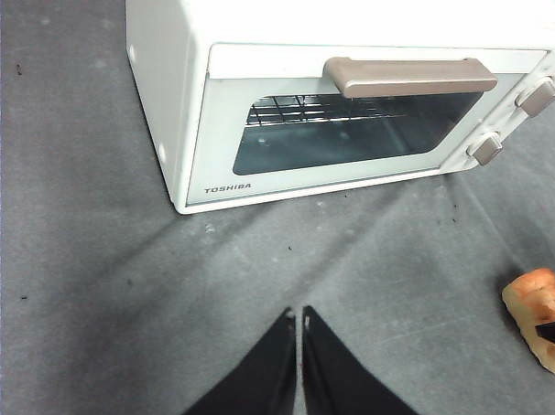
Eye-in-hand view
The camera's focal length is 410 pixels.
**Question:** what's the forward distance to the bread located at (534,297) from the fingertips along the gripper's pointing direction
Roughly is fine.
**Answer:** 25 centimeters

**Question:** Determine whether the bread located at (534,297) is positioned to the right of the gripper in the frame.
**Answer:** yep

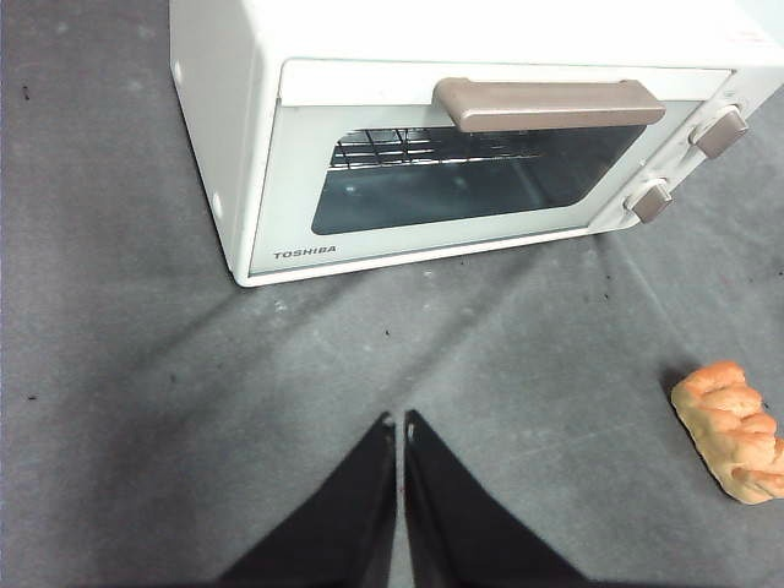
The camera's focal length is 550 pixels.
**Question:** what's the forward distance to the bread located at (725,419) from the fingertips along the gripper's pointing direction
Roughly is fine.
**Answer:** 23 centimeters

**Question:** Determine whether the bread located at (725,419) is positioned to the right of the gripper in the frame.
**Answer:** yep

